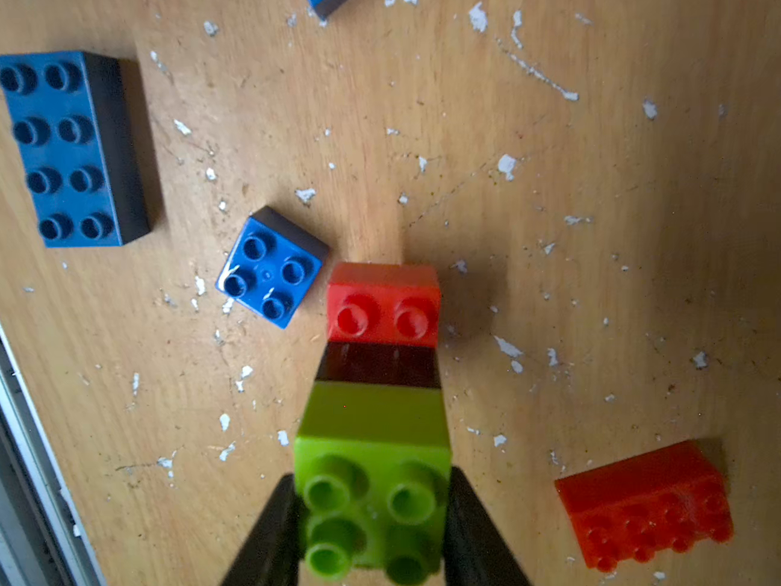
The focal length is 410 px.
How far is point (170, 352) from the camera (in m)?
0.19
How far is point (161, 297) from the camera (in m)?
0.18
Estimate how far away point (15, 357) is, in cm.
19.3
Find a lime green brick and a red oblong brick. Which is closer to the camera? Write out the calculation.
Lime green brick: at (373, 424), depth ≈ 8.4 cm
Red oblong brick: at (644, 504), depth ≈ 17.5 cm
Comparison: 8.4 < 17.5
Closer: lime green brick
